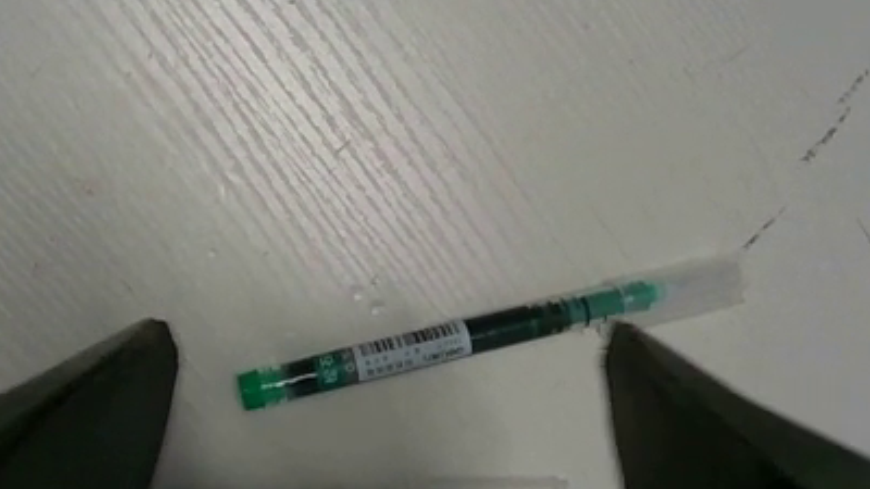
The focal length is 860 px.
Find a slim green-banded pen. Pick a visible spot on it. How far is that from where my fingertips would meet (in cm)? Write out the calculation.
Where the fingertips would meet: at (388, 344), depth: about 14.9 cm
Slim green-banded pen: at (707, 285), depth: about 24.5 cm
Forward = object depth - fingertip depth = 24.5 - 14.9 = 9.6 cm
Right of the fingertips: about 8.8 cm
Down from the fingertips: about -0.6 cm
Distance = sqrt(forward^2 + right^2 + down^2) = sqrt(9.6^2 + 8.8^2 + (-0.6)^2) = 13.0 cm
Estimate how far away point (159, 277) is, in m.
0.206
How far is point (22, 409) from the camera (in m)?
0.102
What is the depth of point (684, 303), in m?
0.243
